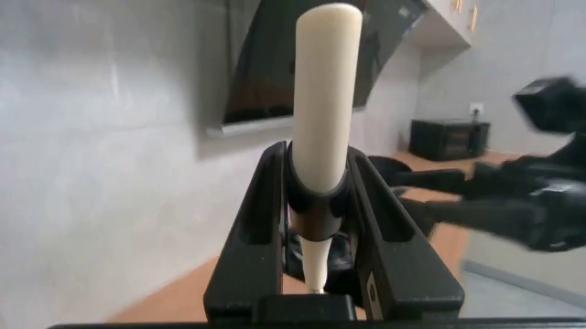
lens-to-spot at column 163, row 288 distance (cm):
67.0
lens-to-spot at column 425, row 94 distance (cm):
190.4
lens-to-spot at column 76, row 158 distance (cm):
49.2
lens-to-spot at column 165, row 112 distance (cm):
61.1
